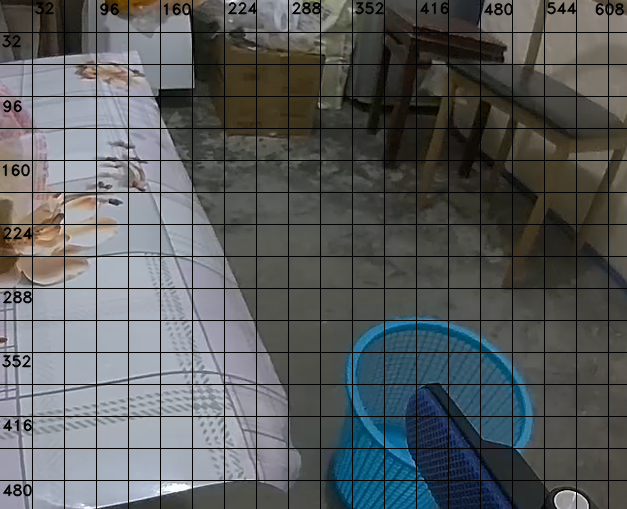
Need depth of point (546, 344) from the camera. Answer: 106.9 cm
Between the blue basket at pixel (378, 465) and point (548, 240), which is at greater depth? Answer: Point (548, 240)
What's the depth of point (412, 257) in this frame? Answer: 123.4 cm
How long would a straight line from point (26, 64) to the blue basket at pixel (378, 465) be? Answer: 67.6 cm
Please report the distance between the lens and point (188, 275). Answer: 30.9 cm
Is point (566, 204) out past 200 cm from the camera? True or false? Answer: False
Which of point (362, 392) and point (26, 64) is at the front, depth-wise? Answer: Point (26, 64)
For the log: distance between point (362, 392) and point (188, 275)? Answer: 47.1 cm
